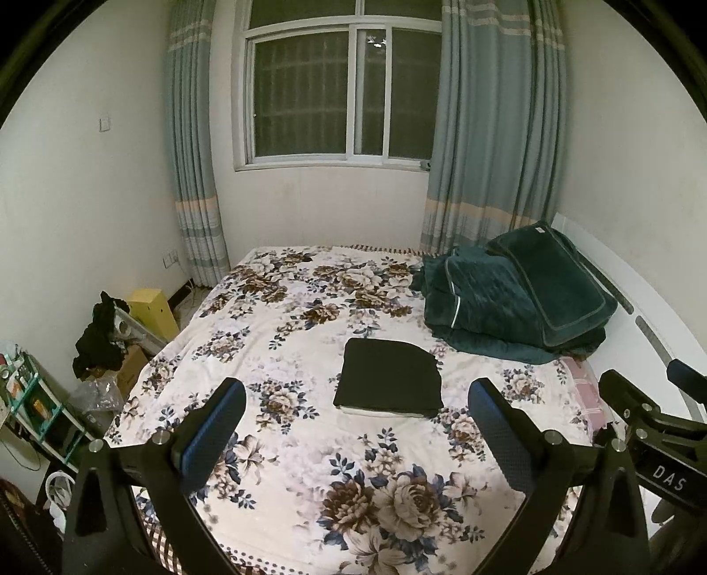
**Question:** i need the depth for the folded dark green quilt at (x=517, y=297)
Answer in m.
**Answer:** 0.874 m.

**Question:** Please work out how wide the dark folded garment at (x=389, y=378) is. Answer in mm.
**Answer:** 308 mm.

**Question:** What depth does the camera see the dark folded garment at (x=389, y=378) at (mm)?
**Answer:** 777 mm.

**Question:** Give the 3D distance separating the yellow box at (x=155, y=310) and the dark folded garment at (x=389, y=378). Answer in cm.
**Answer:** 145.5 cm.

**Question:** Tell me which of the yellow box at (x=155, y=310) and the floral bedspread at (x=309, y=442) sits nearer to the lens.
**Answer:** The floral bedspread.

